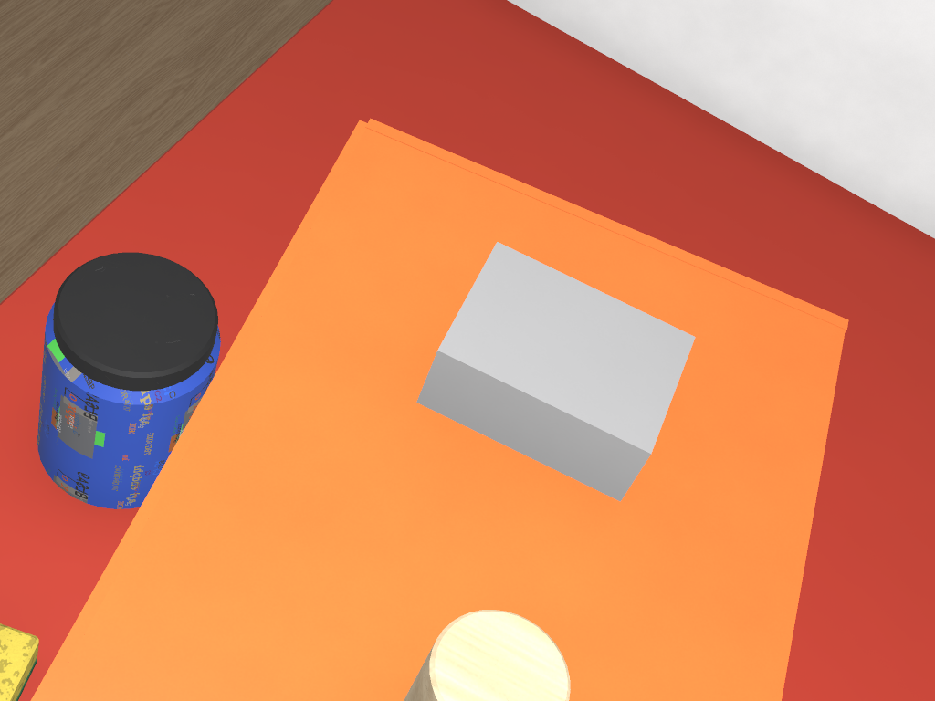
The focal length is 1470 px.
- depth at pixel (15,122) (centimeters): 213.4
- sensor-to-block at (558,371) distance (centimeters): 48.5
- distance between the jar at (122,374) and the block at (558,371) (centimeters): 31.5
